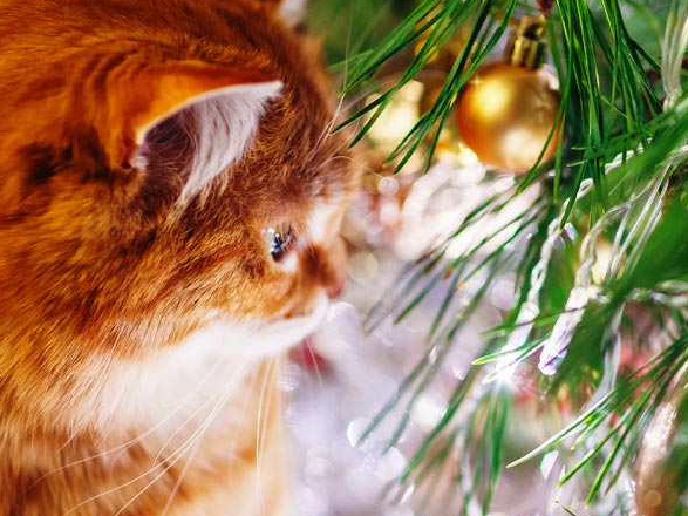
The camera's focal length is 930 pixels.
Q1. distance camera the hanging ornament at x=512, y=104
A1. 29.5 centimeters from the camera.

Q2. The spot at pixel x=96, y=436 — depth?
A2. Estimated at 28.4 centimeters.

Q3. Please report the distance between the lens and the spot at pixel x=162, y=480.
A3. It's roughly 30.9 centimeters from the lens.

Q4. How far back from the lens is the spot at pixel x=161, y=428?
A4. Roughly 30.5 centimeters from the viewpoint.

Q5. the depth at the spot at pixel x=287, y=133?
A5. Roughly 29.8 centimeters.

